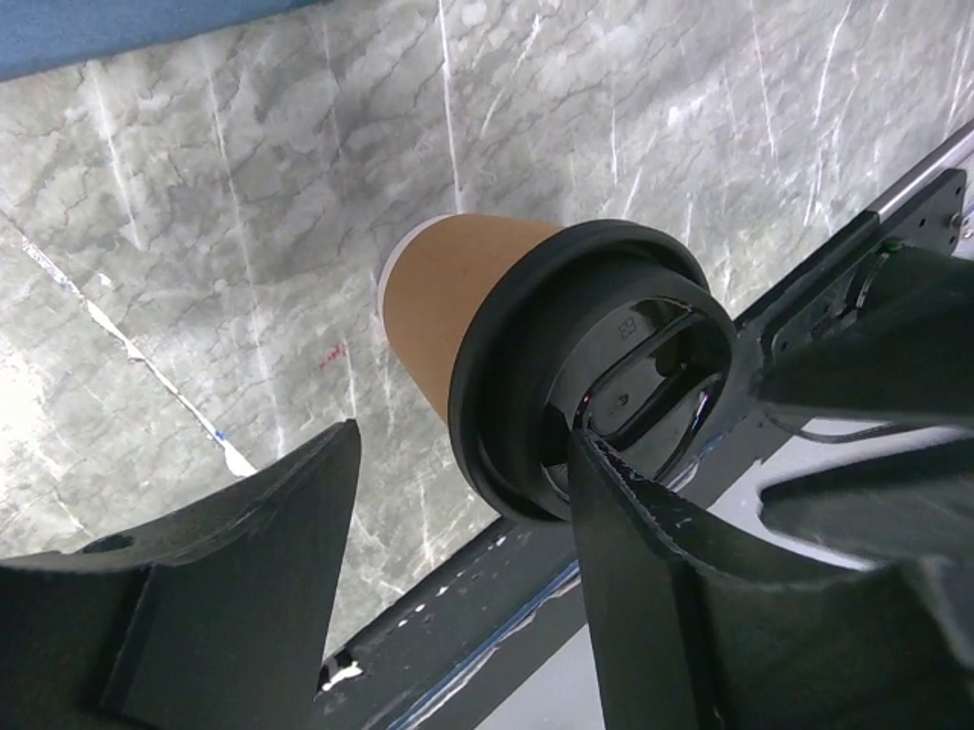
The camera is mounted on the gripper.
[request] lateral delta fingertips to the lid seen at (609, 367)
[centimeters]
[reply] 3.7 cm right
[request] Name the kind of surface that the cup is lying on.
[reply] A scratched, grey marble-patterned surface
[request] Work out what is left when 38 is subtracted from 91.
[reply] 53
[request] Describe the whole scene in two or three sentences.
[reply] A brown cup with a black lid lies on its side on a scratched, grey marbled surface, near the surface's dark edge. Black gripper fingers reach in from the bottom, with more dark, blurry parts at the right. Part of something blue shows at the top left.
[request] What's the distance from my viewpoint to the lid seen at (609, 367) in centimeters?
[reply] approximately 14.8 cm
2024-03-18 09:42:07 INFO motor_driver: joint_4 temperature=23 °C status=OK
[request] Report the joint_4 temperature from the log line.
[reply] The joint_4 temperature is 23 °C.
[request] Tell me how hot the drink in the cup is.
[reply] I can't tell the temperature of anything in the cup, or whether it holds a drink, from a photo.
